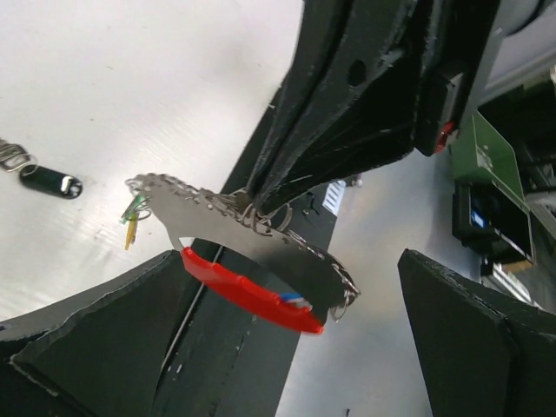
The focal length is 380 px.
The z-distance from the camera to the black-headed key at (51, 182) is 0.335 m.
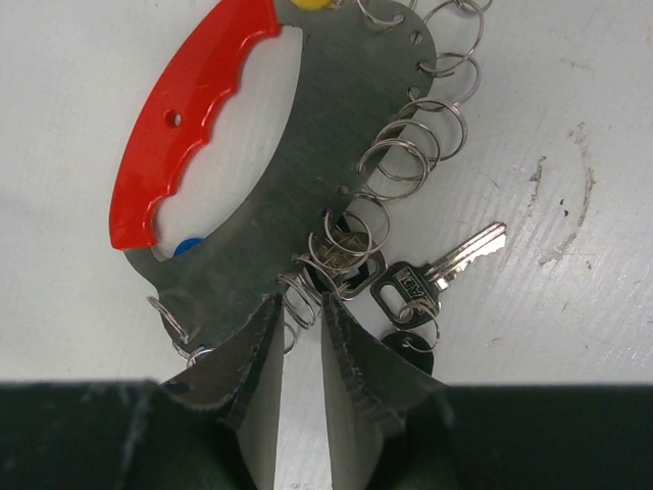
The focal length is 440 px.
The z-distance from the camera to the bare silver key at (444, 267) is 0.161 m.
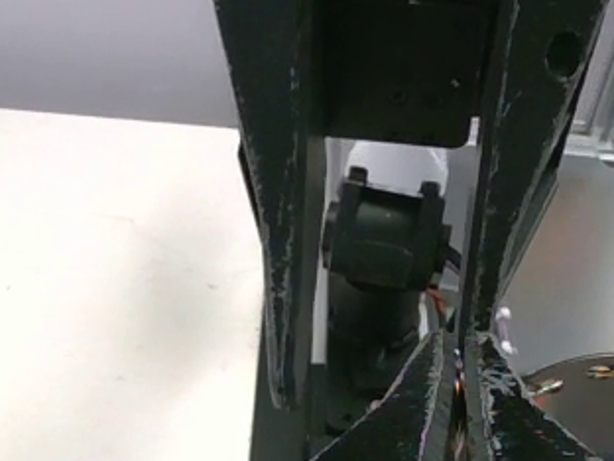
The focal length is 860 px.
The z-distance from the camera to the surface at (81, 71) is 0.856 m.
